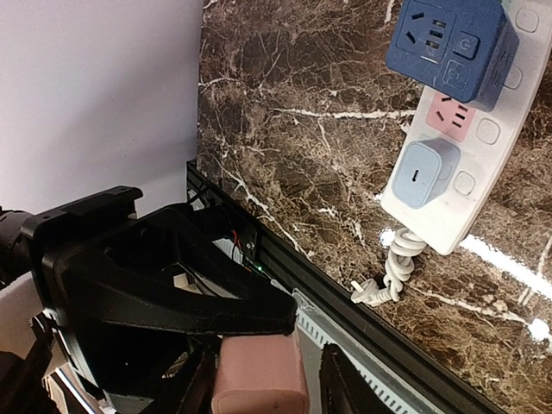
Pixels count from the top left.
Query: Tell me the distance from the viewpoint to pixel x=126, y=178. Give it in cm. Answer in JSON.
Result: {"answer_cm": 62}
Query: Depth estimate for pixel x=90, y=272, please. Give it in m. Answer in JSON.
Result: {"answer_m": 0.08}
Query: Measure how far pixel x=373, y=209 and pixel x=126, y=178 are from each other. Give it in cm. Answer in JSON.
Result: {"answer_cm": 54}
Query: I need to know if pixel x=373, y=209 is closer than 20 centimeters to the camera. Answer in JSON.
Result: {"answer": false}
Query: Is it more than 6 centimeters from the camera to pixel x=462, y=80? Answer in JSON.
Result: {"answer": true}
